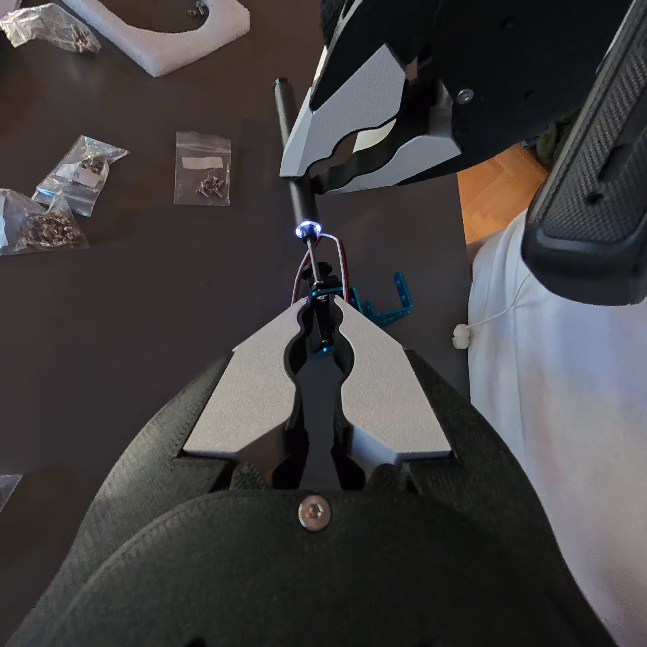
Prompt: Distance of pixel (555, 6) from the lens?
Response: 78 mm

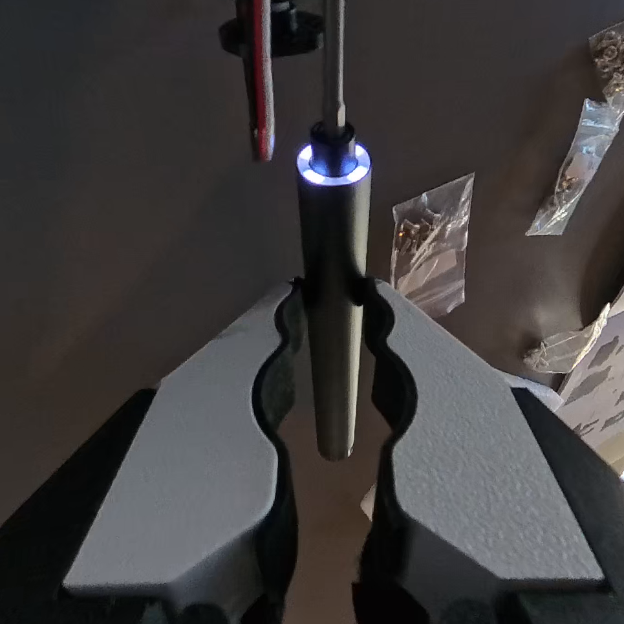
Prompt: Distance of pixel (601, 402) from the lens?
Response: 436 mm

